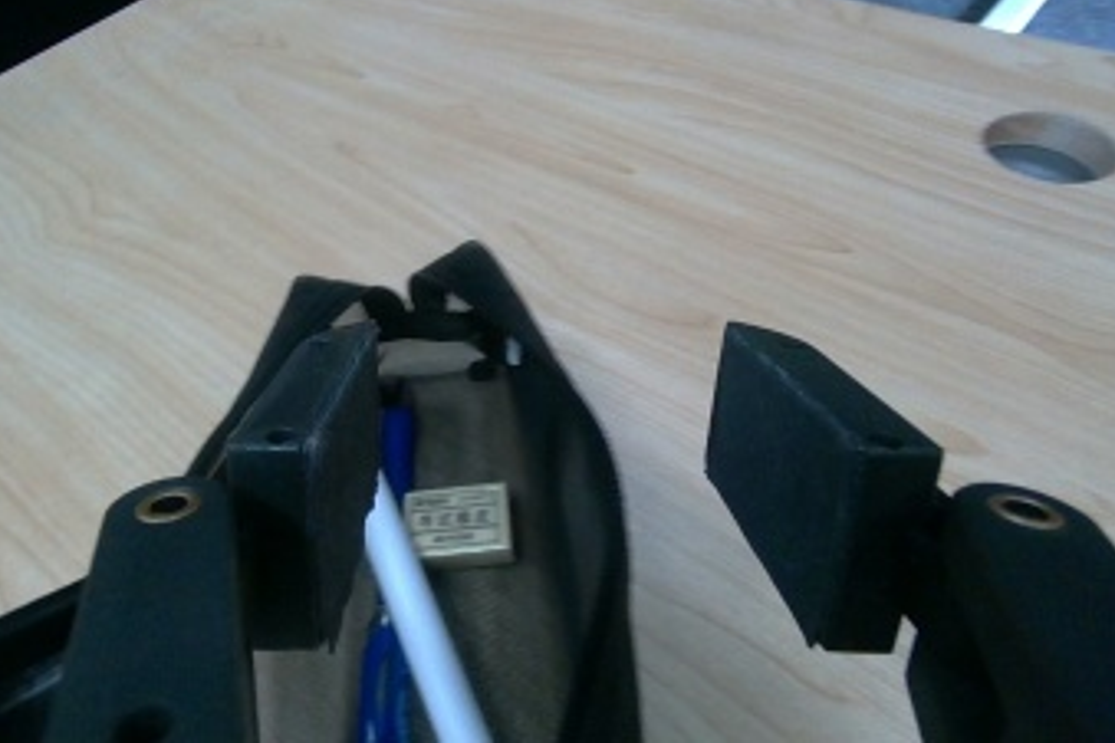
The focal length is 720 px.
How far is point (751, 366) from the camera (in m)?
0.09
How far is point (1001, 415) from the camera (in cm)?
22.8
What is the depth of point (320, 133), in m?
0.38
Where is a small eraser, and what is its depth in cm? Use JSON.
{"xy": [458, 527], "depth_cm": 21.9}
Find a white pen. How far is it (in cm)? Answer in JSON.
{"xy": [425, 629], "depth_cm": 18.4}
